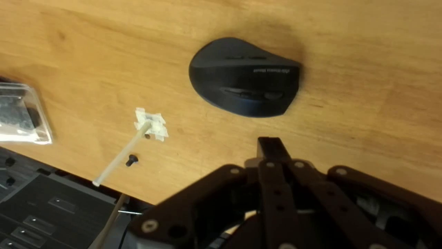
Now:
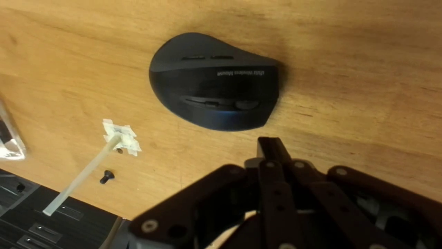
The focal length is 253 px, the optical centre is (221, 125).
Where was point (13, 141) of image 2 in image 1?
[43, 127]
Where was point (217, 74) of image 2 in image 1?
[253, 70]
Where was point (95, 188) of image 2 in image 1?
[117, 172]
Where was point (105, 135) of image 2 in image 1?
[135, 122]
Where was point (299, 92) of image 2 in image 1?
[313, 87]
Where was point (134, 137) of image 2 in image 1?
[164, 124]
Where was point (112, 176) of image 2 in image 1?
[135, 160]
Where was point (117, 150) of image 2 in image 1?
[145, 135]
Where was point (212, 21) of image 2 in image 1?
[247, 29]
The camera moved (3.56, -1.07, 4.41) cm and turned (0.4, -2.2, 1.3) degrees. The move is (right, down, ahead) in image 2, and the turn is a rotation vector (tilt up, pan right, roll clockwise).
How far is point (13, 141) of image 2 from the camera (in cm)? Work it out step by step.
Match in image 1: (43, 127)
Lens distortion: small
Without the rotation = (43, 127) rotated by (-0.4, 2.2, -1.3) degrees = (57, 133)
Shift in x = 57 - 13 = 44 px
Pixels from centre = 57 - 221 = -164 px
Depth = (focal length * move right - pixels from centre * move ahead) / shift = (253 * 3.56 - (-164) * 4.41) / 44 = (900.68 - (-723.24)) / 44 = 1623.92 / 44 = 36.9 cm
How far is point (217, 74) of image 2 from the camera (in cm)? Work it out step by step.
Match in image 1: (253, 70)
Lens distortion: small
Without the rotation = (253, 70) rotated by (-0.4, 2.2, -1.3) degrees = (262, 71)
Shift in x = 262 - 217 = 45 px
Pixels from centre = 262 - 221 = 41 px
Depth = (focal length * move right - pixels from centre * move ahead) / shift = (253 * 3.56 - 41 * 4.41) / 45 = (900.68 - 180.81) / 45 = 719.87 / 45 = 16.0 cm
